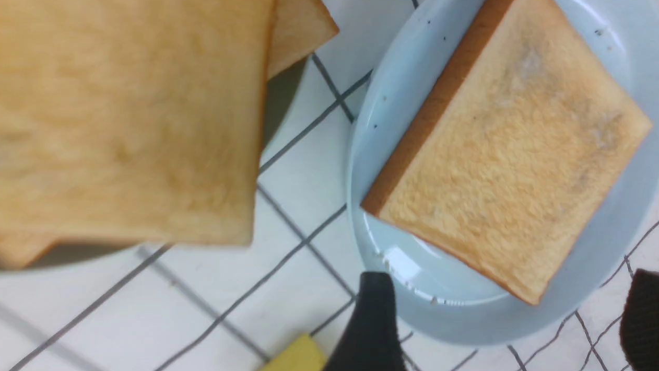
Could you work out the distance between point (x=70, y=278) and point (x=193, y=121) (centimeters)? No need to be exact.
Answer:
9
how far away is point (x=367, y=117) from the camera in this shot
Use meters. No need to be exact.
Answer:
0.18
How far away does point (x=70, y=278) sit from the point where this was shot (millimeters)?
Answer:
160
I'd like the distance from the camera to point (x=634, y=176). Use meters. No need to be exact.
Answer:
0.26
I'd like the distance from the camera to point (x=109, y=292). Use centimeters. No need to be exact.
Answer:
17
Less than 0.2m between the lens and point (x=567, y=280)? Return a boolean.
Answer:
False
